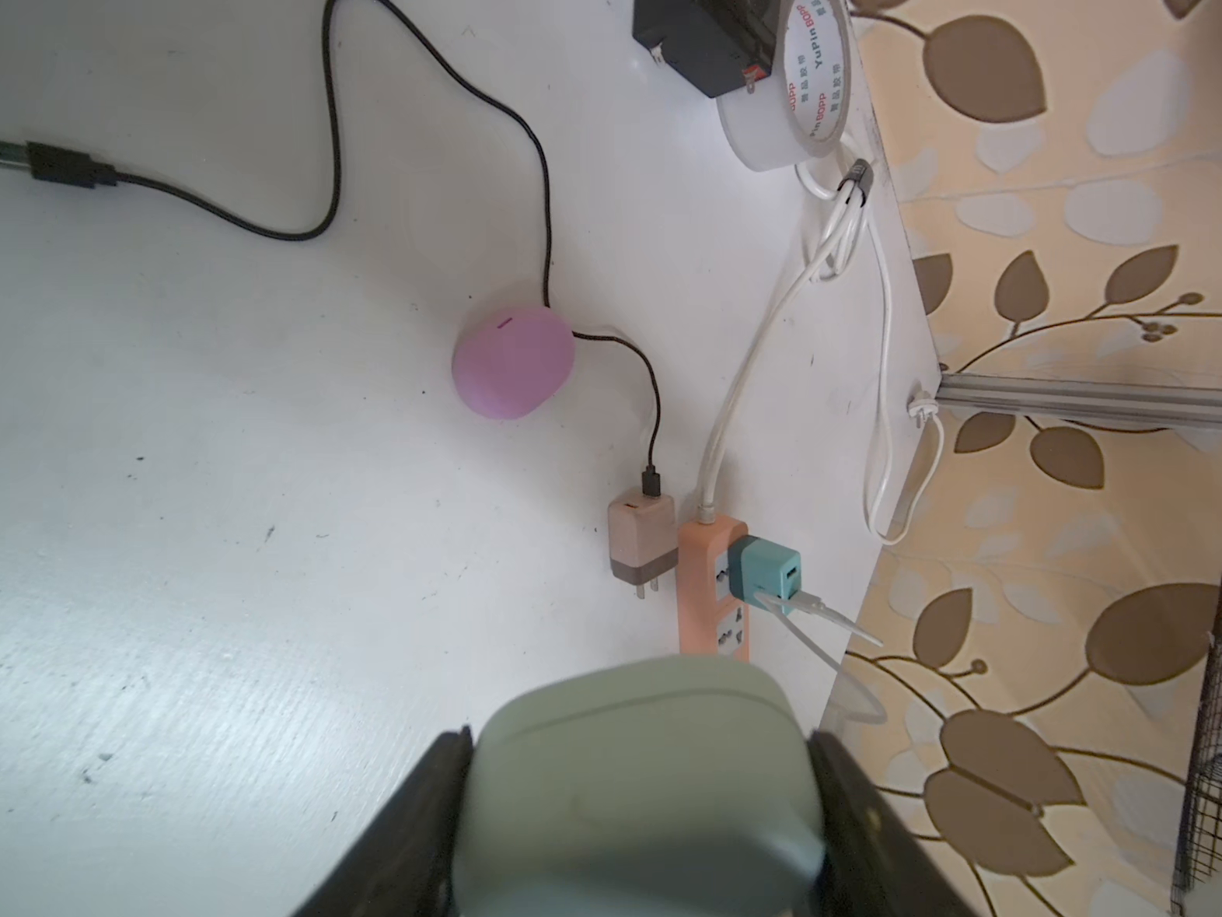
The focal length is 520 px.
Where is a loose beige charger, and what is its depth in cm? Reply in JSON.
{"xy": [641, 542], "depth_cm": 31.5}
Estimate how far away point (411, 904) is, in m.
0.065
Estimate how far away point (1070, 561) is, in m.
0.636
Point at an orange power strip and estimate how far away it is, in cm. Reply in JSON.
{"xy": [707, 596], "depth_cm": 36.7}
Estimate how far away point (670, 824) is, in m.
0.068
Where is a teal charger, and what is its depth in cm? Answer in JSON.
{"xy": [766, 569], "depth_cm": 35.0}
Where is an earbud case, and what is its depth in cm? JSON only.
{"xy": [637, 806], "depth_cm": 6.9}
